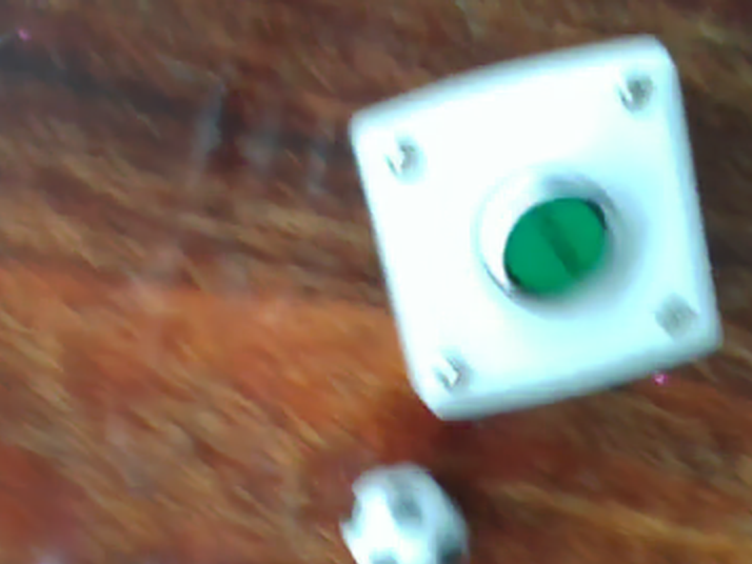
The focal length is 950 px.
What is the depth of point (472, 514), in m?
0.307
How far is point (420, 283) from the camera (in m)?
0.213
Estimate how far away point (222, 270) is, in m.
0.284
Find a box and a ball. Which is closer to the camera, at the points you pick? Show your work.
Box: pixel (540, 228), depth ≈ 20.2 cm
Ball: pixel (403, 529), depth ≈ 28.2 cm
Comparison: 20.2 < 28.2
Answer: box
